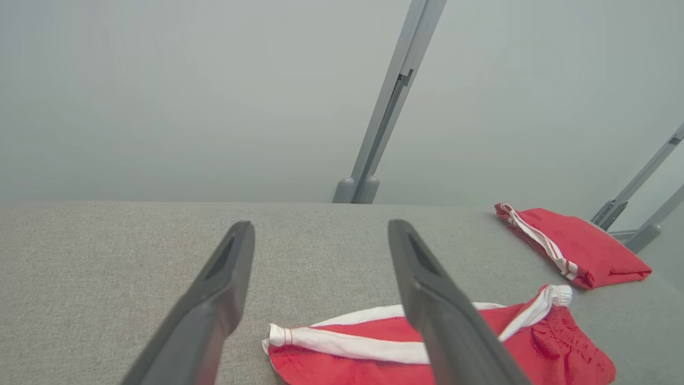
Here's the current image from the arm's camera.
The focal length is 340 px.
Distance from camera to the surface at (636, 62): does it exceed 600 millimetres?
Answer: yep
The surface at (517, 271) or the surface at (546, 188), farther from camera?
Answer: the surface at (546, 188)
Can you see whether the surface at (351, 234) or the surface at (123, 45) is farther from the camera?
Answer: the surface at (123, 45)
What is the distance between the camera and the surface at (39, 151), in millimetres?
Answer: 548 millimetres
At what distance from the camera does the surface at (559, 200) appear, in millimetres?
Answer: 1133 millimetres
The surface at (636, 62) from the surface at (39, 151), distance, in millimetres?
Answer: 1319 millimetres
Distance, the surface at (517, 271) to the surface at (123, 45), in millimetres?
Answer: 661 millimetres
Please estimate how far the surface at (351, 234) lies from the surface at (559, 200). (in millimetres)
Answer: 1001 millimetres
